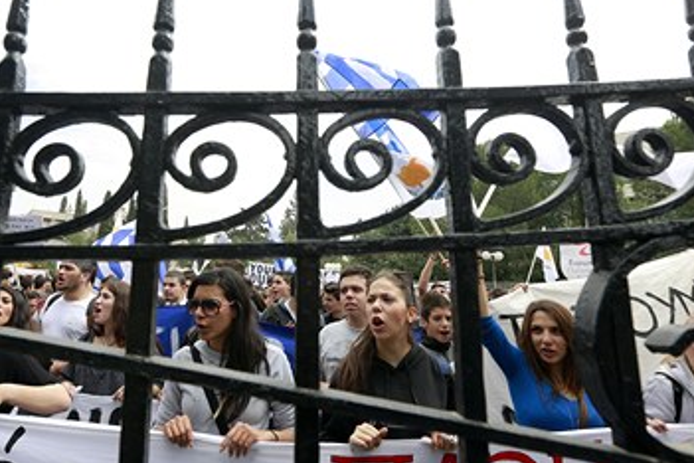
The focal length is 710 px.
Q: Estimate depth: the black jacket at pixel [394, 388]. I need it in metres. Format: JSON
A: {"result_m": 2.316}
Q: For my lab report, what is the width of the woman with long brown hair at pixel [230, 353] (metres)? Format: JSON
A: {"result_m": 0.412}
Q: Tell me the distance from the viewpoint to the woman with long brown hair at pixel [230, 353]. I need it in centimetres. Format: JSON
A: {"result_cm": 238.2}
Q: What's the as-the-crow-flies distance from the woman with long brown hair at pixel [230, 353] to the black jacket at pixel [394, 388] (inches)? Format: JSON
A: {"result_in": 21.9}
